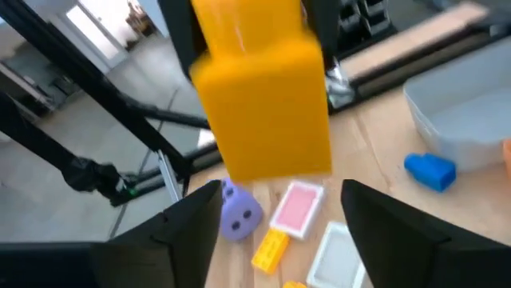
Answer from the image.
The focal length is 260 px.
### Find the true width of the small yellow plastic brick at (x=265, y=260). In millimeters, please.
36 mm, roughly.

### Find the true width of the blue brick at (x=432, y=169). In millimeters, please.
41 mm, roughly.

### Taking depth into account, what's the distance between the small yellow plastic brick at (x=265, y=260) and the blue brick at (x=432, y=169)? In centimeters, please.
They're about 26.5 cm apart.

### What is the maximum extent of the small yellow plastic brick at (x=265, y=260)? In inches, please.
It comes to about 2.4 in.

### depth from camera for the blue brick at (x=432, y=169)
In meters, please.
Around 0.340 m.

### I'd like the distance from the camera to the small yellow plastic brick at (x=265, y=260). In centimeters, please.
Depth: 38.7 cm.

